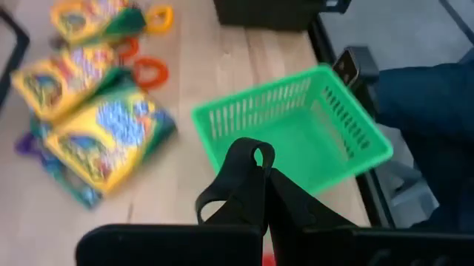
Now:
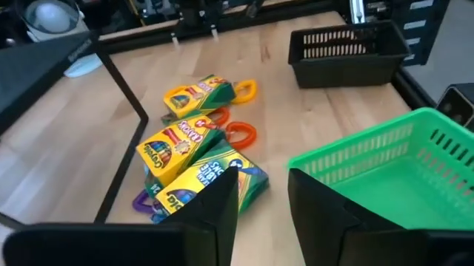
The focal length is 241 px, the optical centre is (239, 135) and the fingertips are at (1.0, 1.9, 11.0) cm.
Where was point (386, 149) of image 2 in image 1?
[286, 100]
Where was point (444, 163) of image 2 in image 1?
[329, 116]
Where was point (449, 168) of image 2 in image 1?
[331, 120]
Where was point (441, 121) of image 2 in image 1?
[331, 80]
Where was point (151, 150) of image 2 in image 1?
[35, 86]
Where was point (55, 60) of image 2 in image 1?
out of view
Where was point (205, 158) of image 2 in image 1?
[105, 100]
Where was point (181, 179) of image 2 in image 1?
[76, 124]
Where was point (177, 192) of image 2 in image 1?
[72, 139]
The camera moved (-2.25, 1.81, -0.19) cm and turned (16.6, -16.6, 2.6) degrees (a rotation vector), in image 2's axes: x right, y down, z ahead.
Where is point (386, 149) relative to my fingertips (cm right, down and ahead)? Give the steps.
In image 1: (286, 100)
Lens distortion: small, but the shift is too small to rely on once the turn is undone
Depth ≈ 24.6 cm
Right of the camera ≈ 15.2 cm
Down from the camera ≈ 1.5 cm
From the fingertips = (right, down, depth) - fingertips = (15.2, 1.5, 24.6) - (1.0, 1.9, 11.0) = (14.2, -0.4, 13.6) cm
Would the fingertips close on that exact spot? no
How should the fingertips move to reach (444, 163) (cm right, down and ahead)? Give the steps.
In image 1: (329, 116)
Lens distortion: small
With the camera's turn undone = (329, 116) rotated by (-16.6, 16.6, -2.6) degrees = (425, 183)
Disparity in y = 183 - 163 = 20 px
Pixels from centre = 183 - 135 = 48 px
Depth = (focal length · move down - pixels from centre · move ahead) / disparity = (241 · 1.81 - 48 · (-0.19)) / 20 = (436.21 - (-9.12)) / 20 = 445.33 / 20 = 22.3 cm
Right of the camera ≈ 19.4 cm
Down from the camera ≈ 2.7 cm
From the fingertips = (right, down, depth) - fingertips = (19.4, 2.7, 22.3) - (1.0, 1.9, 11.0) = (18.4, 0.8, 11.3) cm
Would the fingertips close on that exact spot? no
